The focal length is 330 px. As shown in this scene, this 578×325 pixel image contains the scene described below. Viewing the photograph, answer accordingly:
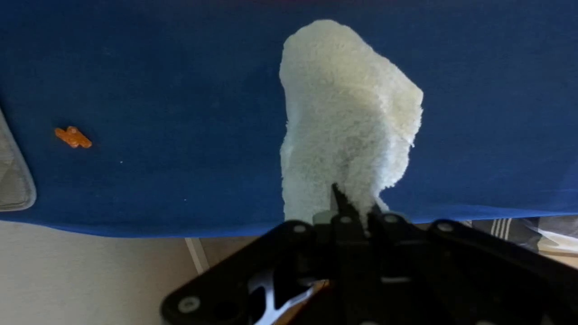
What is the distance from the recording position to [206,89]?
1.188 feet

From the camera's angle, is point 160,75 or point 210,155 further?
point 210,155

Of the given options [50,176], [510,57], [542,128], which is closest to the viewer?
[510,57]

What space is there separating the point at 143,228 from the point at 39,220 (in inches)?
5.71

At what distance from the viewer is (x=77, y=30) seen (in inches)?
13.67

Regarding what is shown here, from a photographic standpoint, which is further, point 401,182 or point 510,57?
point 401,182

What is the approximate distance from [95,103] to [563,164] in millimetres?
523

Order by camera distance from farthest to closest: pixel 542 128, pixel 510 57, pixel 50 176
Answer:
pixel 50 176
pixel 542 128
pixel 510 57

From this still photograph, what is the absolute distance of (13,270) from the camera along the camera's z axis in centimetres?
79.9

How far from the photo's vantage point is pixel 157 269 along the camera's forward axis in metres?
1.310

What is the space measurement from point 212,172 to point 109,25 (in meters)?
0.189

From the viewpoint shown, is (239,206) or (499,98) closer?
(499,98)

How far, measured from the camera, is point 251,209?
1.384ft

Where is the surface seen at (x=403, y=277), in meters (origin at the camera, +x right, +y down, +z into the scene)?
(0.035, 0.035, 0.101)

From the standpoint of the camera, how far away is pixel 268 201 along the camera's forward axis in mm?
415

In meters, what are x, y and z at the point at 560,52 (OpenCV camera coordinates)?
(0.253, -0.105, 0.311)

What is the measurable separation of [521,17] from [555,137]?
13.3 centimetres

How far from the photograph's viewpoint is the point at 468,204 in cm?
38.9

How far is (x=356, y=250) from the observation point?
0.101 meters

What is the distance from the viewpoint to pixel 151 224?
44.4cm

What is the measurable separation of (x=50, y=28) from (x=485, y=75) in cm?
44.7

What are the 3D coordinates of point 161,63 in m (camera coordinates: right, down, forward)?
(-0.138, -0.107, 0.354)

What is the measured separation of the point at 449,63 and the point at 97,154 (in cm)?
41.1
